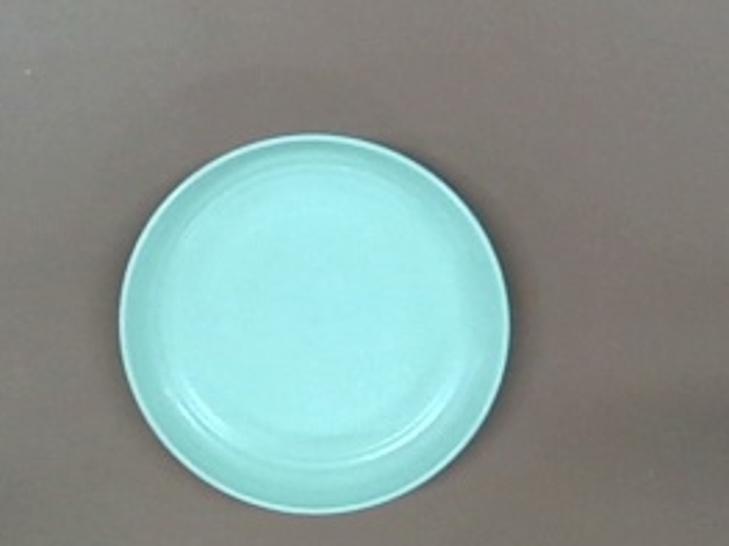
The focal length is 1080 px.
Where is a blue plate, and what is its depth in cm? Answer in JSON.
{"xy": [314, 300], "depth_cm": 56.6}
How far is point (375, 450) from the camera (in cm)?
57.6
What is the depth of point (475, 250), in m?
0.55
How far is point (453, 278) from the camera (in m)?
0.56
